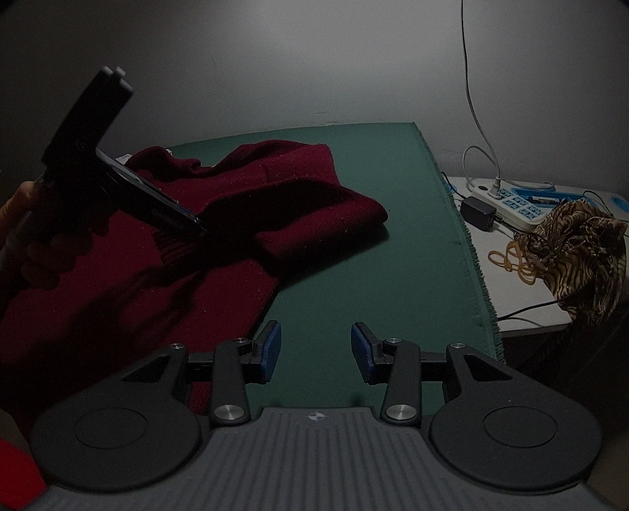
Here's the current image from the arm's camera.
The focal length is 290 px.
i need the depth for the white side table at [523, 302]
0.34 metres

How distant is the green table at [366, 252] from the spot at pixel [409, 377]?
0.21 metres

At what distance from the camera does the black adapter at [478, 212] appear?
0.48 metres

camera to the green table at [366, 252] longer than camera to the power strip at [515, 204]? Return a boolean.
False

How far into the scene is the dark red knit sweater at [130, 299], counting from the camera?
0.25 metres

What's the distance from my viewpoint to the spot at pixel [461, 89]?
0.56 metres

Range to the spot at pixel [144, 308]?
0.24 metres

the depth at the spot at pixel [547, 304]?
0.33 metres

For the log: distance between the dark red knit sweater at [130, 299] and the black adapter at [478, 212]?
0.56 metres

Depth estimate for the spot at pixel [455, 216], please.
0.31 metres

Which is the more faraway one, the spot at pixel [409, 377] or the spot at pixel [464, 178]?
The spot at pixel [464, 178]

